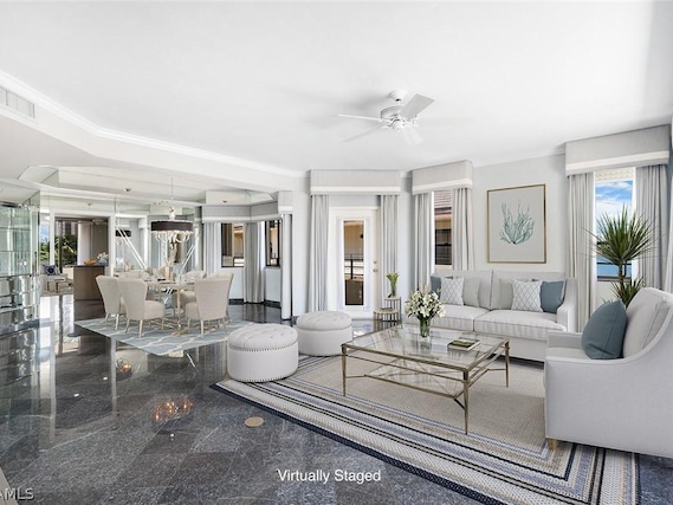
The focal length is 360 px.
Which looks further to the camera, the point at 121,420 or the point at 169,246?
the point at 169,246

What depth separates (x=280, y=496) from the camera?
1.87 m

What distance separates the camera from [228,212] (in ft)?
28.3

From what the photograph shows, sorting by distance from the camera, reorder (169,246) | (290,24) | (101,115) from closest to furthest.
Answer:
(290,24) → (101,115) → (169,246)

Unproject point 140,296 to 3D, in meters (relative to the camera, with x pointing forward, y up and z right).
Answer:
(5.13, -0.63, -2.82)

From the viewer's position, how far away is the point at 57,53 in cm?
253

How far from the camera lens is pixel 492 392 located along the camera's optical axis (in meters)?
3.21

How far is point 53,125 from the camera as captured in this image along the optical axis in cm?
335

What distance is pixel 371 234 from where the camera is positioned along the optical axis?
6.62 metres

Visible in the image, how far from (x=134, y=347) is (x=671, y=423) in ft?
17.2

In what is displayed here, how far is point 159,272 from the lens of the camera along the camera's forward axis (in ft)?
22.6

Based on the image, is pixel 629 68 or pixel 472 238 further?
pixel 472 238

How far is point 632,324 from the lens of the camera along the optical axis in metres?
2.55

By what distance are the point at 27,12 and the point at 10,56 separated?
2.22 ft

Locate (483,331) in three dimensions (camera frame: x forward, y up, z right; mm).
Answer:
(4175, -904, 1670)

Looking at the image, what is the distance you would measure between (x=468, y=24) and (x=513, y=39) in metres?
0.41

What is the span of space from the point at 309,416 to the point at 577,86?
3591mm

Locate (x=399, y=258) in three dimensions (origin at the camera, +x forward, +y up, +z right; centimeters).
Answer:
(642, -10, 110)

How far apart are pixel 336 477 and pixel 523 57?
3.11 m

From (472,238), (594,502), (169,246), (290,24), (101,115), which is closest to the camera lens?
(594,502)

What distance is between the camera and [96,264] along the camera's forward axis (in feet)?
30.0

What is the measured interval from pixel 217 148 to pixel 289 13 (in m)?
3.09

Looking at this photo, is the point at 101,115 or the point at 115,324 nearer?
the point at 101,115
